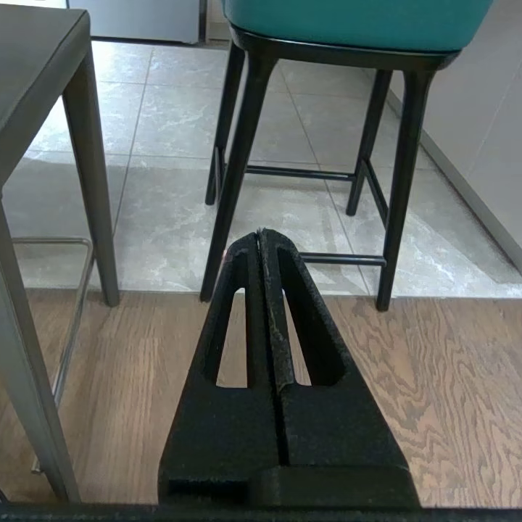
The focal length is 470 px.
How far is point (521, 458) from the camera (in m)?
0.796
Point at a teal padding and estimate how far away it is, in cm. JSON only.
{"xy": [377, 24], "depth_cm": 63.9}
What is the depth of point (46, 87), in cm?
46.0
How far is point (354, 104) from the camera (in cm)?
191.1
